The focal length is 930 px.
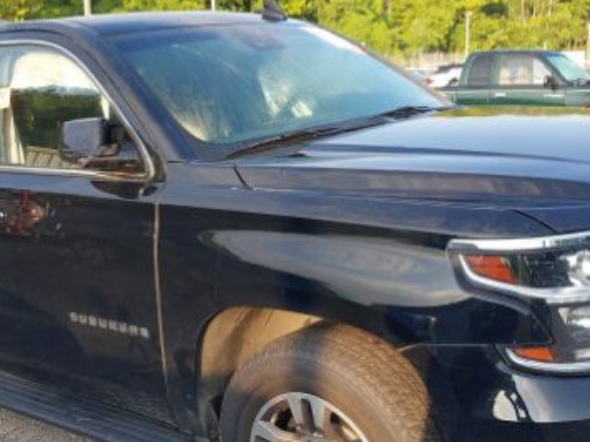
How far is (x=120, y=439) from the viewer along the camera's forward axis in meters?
3.42

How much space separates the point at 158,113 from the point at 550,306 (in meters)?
1.60

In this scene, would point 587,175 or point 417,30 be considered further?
point 417,30

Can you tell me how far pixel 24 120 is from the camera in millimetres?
3891

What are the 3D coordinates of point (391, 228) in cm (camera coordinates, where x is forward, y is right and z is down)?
(262, 27, 2)

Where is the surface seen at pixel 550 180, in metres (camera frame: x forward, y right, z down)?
(2.57, 0.70, -0.11)

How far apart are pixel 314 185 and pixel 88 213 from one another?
989mm

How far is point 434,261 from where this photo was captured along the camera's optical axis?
2539 mm

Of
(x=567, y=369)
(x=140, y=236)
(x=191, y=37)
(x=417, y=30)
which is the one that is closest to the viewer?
(x=567, y=369)

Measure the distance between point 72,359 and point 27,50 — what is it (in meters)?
1.30

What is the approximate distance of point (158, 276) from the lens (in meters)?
3.19

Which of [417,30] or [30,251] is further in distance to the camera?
[417,30]

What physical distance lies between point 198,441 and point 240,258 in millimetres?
810

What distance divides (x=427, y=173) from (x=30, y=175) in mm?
1755

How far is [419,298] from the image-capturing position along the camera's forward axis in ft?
8.34

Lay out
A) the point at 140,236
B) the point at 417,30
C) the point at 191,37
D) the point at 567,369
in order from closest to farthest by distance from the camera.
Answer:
1. the point at 567,369
2. the point at 140,236
3. the point at 191,37
4. the point at 417,30

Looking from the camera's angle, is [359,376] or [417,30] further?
[417,30]

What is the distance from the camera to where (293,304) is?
282cm

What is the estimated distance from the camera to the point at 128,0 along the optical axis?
54.3 m

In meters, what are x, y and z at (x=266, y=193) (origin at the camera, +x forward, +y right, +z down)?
(2.94, -0.09, -0.09)

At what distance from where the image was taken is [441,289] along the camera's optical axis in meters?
2.51

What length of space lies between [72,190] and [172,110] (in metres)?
0.50

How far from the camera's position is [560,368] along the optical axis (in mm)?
2433
